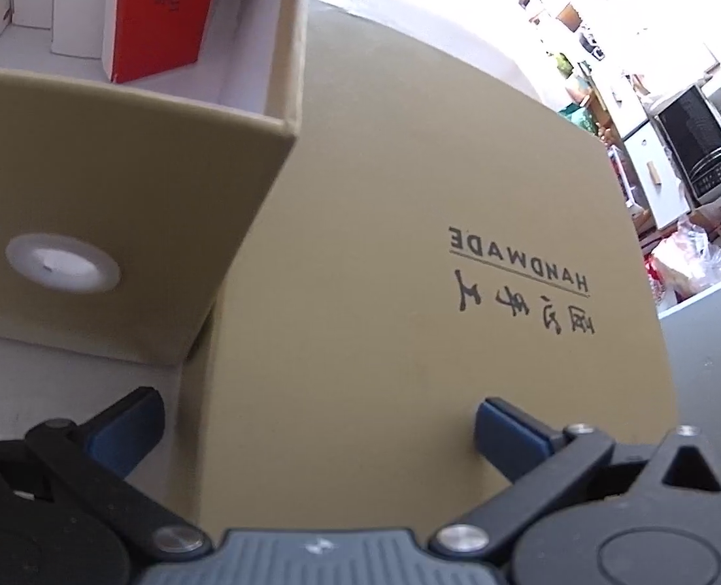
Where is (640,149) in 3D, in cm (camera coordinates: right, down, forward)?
(122.7, -60.4, 179.4)

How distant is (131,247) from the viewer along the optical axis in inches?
3.01

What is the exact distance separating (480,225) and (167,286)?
12.8 centimetres

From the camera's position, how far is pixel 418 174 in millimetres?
177

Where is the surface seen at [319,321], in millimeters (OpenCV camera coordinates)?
(-12, 8, 138)

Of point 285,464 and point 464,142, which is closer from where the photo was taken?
point 285,464

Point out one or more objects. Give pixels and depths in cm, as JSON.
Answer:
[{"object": "tan cardboard lid", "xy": [415, 272], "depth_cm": 16.0}]

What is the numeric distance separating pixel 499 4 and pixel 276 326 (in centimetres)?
312.8

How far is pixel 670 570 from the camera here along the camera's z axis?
1.89 inches

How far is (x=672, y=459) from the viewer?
0.075 meters

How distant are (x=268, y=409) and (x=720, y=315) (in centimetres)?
146.0

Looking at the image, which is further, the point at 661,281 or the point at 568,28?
the point at 568,28

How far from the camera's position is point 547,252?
0.657 feet

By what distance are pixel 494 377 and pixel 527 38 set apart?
2932 millimetres

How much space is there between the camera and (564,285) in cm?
19.9

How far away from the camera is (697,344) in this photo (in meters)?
1.192

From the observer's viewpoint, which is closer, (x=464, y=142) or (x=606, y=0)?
(x=464, y=142)

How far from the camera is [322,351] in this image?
0.135m
